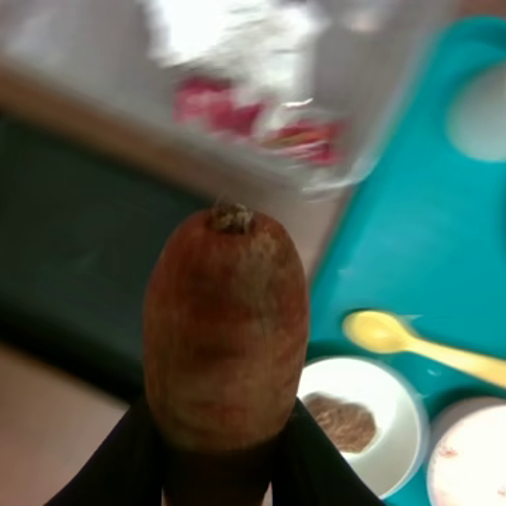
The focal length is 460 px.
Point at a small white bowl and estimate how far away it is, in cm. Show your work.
Location: (354, 380)
Opposite edges: (330, 358), (416, 472)
Size in pixels = sqrt((416 - 330)^2 + (472 - 358)^2) = 143 px
Actual size: about 11.0 cm
Distance = focal length * actual size / size in pixels = 460 * 11.0 / 143 = 35.4 cm
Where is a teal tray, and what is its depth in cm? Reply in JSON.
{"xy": [420, 262], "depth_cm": 38.1}
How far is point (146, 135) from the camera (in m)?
0.393
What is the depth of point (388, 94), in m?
0.367
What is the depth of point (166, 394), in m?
0.070
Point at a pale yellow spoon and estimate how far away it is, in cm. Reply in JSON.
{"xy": [377, 331], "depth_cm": 37.1}
